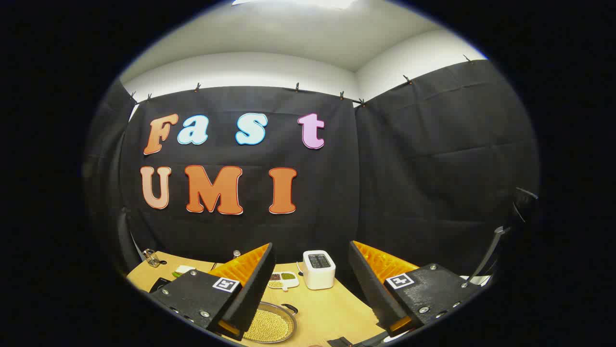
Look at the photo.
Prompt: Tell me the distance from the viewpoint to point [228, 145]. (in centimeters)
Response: Approximately 77.7 cm.

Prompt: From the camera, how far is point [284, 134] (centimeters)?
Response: Approximately 88.2 cm.

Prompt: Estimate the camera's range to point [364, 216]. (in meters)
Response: Approximately 0.983 m.

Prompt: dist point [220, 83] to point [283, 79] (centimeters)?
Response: Approximately 58.6 cm.

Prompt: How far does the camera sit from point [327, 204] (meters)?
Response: Approximately 0.959 m.

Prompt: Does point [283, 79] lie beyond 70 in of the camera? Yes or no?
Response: No.

